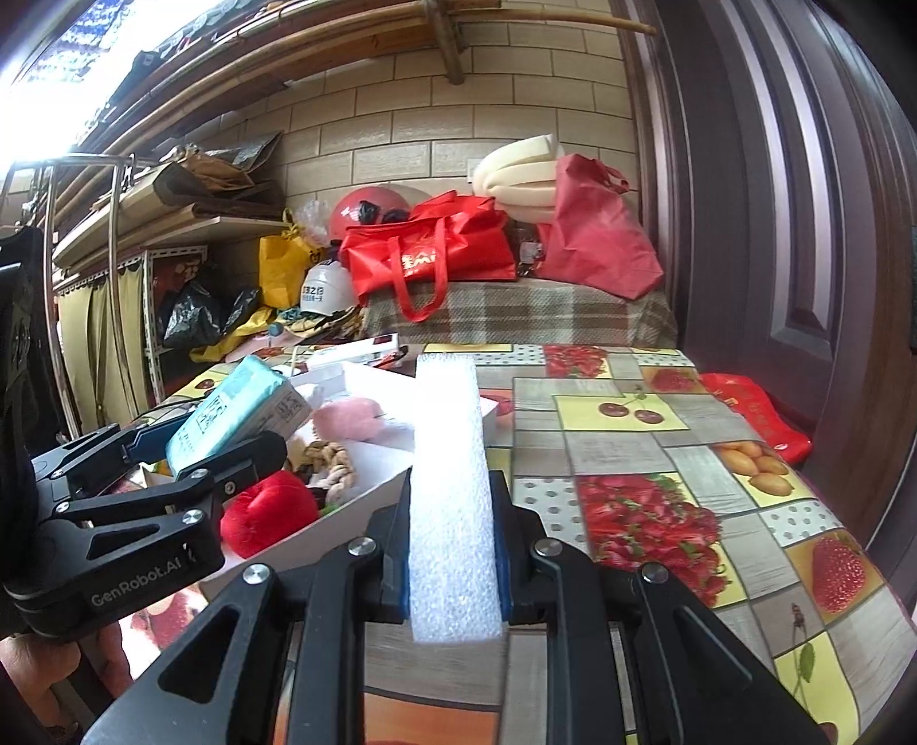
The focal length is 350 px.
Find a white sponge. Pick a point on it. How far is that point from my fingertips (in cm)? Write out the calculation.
Where the fingertips would meet: at (458, 485), depth ≈ 12.9 cm
White sponge: at (450, 562), depth ≈ 7.9 cm
Ahead = object depth − fingertip depth = 7.9 − 12.9 = -5.0 cm
Right of the fingertips ≈ -0.2 cm
Down from the fingertips ≈ 0.6 cm
Straight-line distance = √(ahead² + right² + down²) = √((-5.0)² + (-0.2)² + 0.6²) = 5.0 cm
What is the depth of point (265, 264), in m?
0.860
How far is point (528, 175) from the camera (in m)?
0.719
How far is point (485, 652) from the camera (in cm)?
14.2
